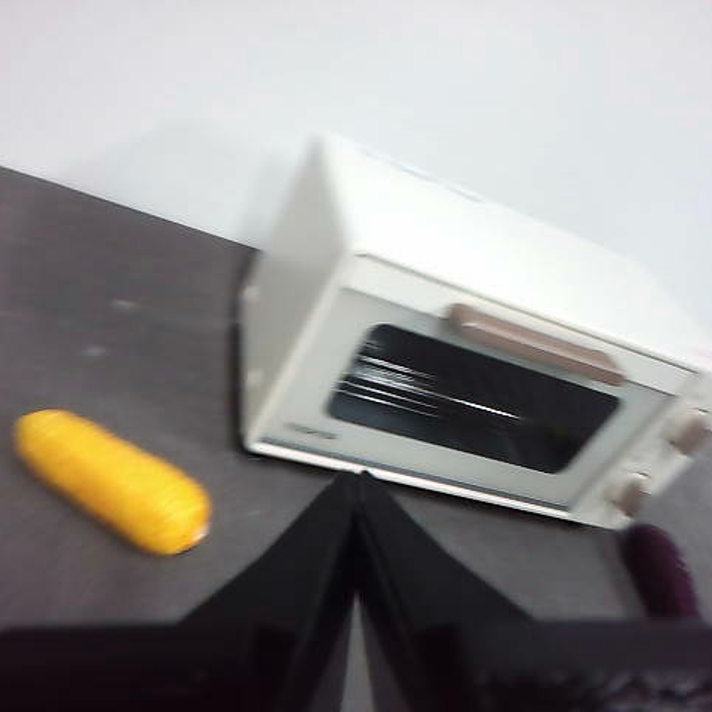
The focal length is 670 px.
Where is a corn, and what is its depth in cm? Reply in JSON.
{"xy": [132, 490], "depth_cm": 39.7}
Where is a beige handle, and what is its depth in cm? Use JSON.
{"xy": [479, 327], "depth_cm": 41.7}
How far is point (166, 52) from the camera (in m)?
0.651
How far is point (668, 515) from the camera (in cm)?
72.2
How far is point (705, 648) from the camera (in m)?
0.054
